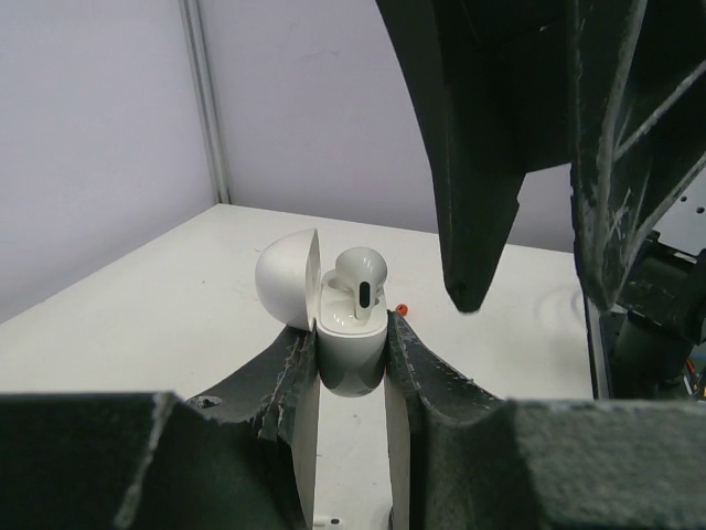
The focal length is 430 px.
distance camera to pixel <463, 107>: 13.3 cm.
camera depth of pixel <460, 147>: 12.9 cm.
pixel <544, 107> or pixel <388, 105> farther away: Pixel <388, 105>.
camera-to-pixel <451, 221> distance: 12.4 cm.
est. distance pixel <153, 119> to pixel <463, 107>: 76.4 cm.
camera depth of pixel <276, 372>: 9.1 cm.
